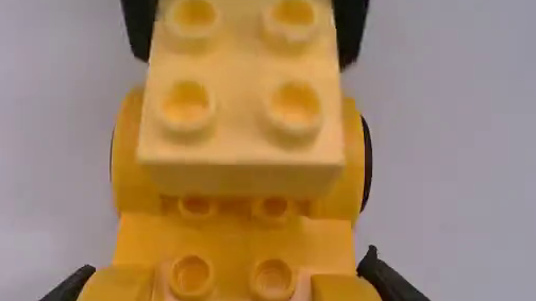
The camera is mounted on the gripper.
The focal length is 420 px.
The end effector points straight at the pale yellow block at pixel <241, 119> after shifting 0cm right and 5cm up.
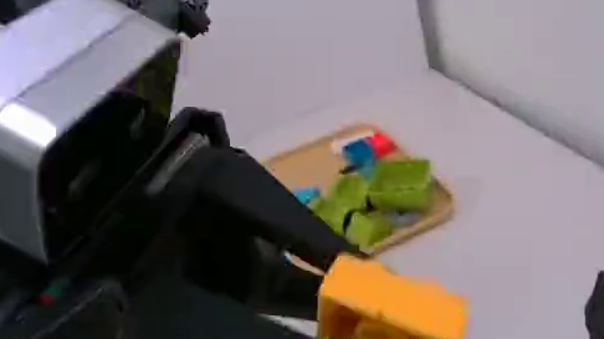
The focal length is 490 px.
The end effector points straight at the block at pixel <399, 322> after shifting 1cm right and 1cm down.
